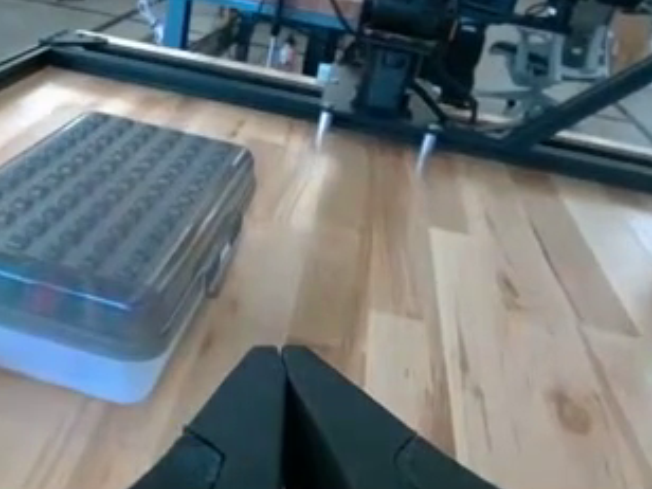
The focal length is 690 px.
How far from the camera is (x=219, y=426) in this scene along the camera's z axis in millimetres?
75

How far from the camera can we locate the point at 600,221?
2.123ft

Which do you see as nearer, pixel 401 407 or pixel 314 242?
pixel 401 407

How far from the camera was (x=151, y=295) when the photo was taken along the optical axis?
28.4 centimetres

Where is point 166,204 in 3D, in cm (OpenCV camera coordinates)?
(-8.5, -2.1, 35.4)

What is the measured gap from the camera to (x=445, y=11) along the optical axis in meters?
0.681

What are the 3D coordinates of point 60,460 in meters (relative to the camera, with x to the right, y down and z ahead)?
(-0.108, 0.088, 0.265)

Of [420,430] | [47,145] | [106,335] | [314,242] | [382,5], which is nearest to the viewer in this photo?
[106,335]

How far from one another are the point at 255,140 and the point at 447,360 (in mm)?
342

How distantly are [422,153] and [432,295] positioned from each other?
0.287 meters

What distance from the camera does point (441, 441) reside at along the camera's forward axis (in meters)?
0.332

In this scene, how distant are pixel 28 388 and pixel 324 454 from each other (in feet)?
0.857

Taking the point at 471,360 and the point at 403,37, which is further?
the point at 403,37

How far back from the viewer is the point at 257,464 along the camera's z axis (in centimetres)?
6.7

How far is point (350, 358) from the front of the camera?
0.376 meters

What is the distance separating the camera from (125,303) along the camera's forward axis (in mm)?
277

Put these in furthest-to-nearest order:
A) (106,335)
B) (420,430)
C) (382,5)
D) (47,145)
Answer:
(382,5)
(47,145)
(420,430)
(106,335)

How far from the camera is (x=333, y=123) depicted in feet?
2.436

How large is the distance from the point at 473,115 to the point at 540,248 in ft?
0.837

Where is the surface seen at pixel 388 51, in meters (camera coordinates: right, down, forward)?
(0.060, -0.194, 0.714)

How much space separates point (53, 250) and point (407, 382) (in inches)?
7.63

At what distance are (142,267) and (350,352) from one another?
13.6 centimetres

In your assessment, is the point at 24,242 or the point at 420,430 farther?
the point at 420,430
